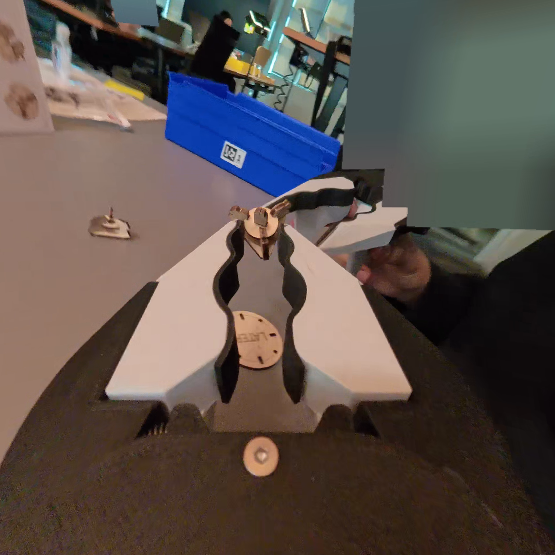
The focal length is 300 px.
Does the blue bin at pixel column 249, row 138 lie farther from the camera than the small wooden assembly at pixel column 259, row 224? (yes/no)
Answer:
yes
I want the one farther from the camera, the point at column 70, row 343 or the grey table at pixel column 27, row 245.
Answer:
Farther: the grey table at pixel column 27, row 245
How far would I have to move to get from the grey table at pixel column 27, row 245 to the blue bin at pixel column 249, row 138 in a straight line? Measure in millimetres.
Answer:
~340 mm
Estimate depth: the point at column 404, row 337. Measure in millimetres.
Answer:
Estimated at 80 mm.
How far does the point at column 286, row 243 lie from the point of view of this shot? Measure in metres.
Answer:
It's 0.122 m away.
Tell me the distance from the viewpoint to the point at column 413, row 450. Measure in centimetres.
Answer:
5.8 cm from the camera.
